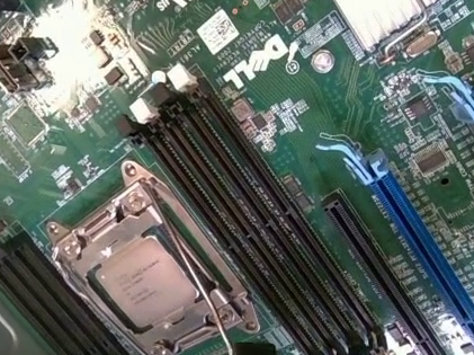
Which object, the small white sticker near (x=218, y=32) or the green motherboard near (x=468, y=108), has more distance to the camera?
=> small white sticker
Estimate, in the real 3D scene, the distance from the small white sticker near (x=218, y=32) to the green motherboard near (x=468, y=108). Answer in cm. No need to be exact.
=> 9
